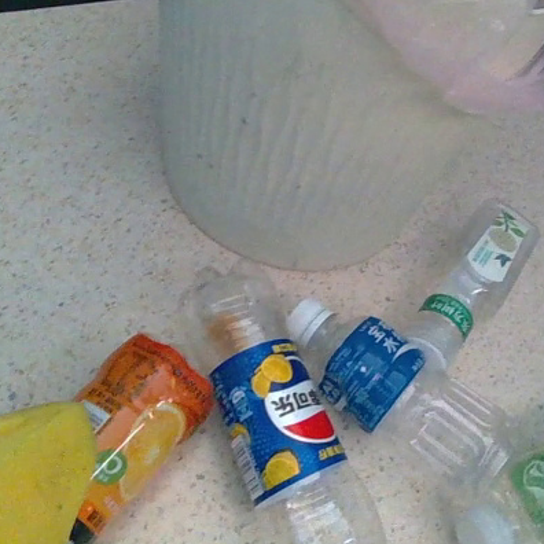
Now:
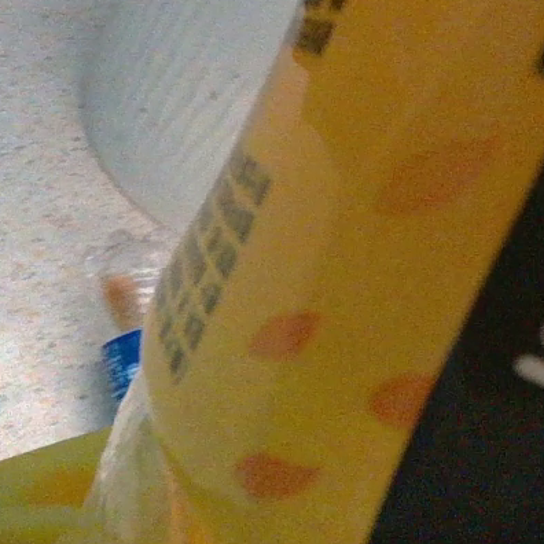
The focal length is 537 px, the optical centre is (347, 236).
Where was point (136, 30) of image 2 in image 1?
[174, 86]
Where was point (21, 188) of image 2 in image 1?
[123, 255]
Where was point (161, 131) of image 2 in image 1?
[219, 170]
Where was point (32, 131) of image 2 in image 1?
[126, 203]
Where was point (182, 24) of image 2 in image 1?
[200, 65]
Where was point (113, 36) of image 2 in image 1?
[163, 99]
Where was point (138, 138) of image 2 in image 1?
[205, 183]
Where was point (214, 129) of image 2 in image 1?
[258, 153]
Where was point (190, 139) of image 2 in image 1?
[243, 169]
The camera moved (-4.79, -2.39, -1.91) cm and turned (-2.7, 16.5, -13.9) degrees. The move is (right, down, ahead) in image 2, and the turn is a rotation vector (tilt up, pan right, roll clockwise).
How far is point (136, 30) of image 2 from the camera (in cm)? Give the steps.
Same point in image 1: (174, 86)
Lens distortion: small
Corrected for the turn = (174, 86) rotated by (2.7, -16.5, 13.9) degrees = (31, -29)
Parallax in x = 31 - 136 = -105 px
Pixels from centre = 31 - 347 = -316 px
Depth = (focal length × move right - pixels from centre × move ahead) / parallax = (537 × (-4.79) - (-316) × (-1.91)) / (-105) = (-2572.23 - 603.56) / (-105) = -3175.79 / (-105) = 30.2 cm
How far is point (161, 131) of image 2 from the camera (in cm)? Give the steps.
Same point in image 1: (219, 170)
Lens distortion: small
Corrected for the turn = (219, 170) rotated by (2.7, -16.5, 13.9) degrees = (65, 82)
Parallax in x = 65 - 161 = -96 px
Pixels from centre = 65 - 347 = -282 px
Depth = (focal length × move right - pixels from centre × move ahead) / parallax = (537 × (-4.79) - (-282) × (-1.91)) / (-96) = (-2572.23 - 538.62) / (-96) = -3110.85 / (-96) = 32.4 cm
